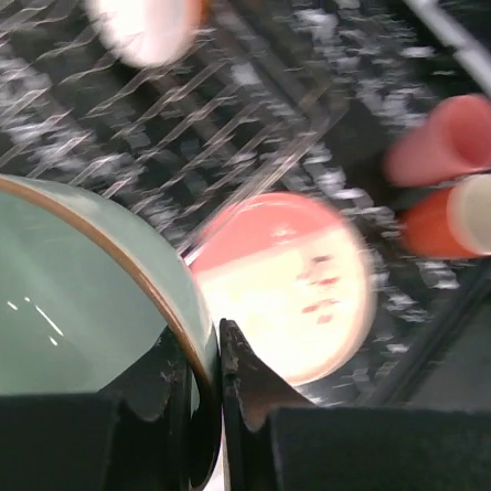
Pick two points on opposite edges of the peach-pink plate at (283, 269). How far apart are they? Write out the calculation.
True size ≈ 21.7 cm
Edges: (217, 215), (363, 340)
Size in pixels = √((363 - 217)² + (340 - 215)²) = 192 px
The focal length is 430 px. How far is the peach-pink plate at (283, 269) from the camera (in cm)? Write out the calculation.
Distance = focal length · true size / size in pixels = 430 · 21.7 / 192 = 48.6 cm
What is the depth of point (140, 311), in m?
0.144
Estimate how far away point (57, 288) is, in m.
0.153
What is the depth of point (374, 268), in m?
0.504
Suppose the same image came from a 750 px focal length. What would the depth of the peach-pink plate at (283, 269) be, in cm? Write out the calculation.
Distance = focal length · true size / size in pixels = 750 · 21.7 / 192 = 84.8 cm
